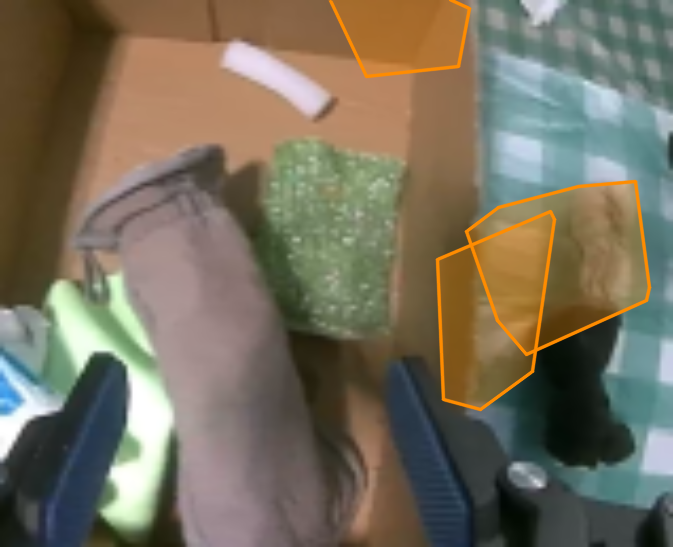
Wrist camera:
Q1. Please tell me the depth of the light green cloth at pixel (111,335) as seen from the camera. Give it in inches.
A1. 9.7 in, roughly.

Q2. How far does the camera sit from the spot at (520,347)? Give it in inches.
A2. 12.6 in from the camera.

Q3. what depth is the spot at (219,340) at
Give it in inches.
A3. Somewhere near 8.4 in.

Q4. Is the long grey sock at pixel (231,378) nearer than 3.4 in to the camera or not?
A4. No.

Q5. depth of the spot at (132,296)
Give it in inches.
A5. Looks like 8.8 in.

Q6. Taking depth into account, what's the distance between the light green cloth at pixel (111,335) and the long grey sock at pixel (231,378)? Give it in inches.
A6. My estimate is 2.9 in.

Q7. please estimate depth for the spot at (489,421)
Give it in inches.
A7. The depth is 12.2 in.

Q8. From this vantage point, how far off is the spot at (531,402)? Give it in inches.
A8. 12.4 in or so.

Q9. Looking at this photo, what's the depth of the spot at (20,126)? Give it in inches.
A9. Looks like 10.4 in.

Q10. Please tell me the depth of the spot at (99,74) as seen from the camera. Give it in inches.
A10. The depth is 12.4 in.

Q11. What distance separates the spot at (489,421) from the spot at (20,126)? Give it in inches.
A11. Around 12.2 in, point to point.

